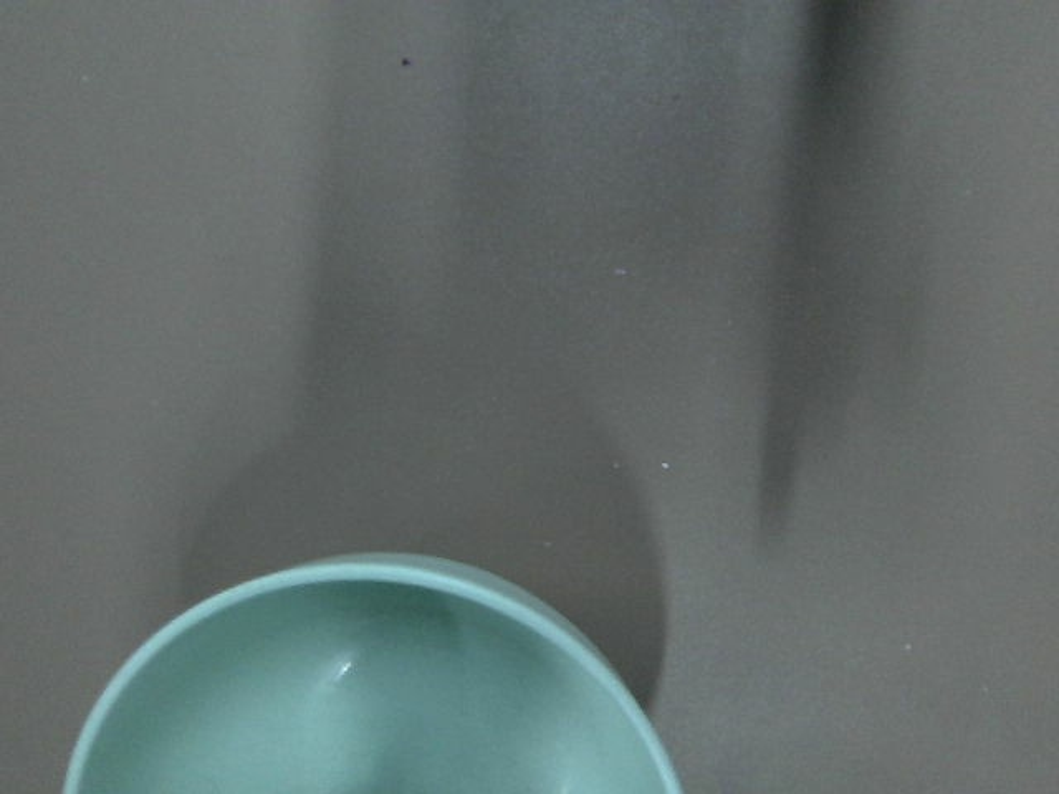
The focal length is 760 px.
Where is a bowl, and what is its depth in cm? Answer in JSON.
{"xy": [394, 674], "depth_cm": 20.2}
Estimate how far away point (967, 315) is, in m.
0.194
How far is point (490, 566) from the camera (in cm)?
20.7
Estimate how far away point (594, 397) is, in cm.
20.0
